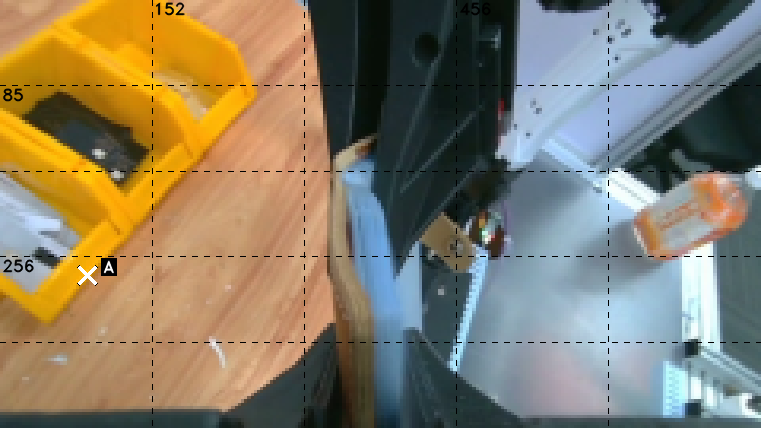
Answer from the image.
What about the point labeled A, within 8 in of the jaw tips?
no
